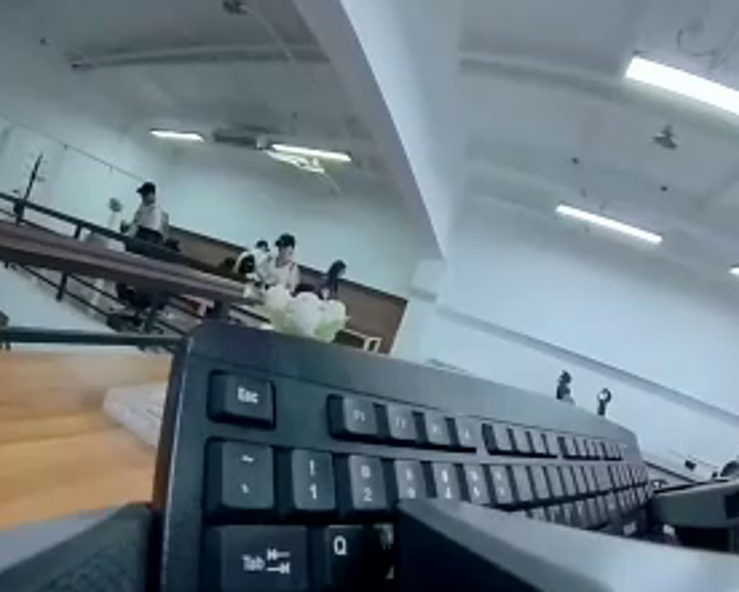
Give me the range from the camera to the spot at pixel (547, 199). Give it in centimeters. 542.9 cm
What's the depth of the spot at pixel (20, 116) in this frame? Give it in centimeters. 398.9 cm
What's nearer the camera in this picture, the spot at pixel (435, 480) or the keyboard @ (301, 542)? the keyboard @ (301, 542)
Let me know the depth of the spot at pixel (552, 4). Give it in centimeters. 259.9 cm
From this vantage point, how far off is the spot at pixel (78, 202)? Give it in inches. 199.9 in
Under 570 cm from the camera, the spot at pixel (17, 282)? yes
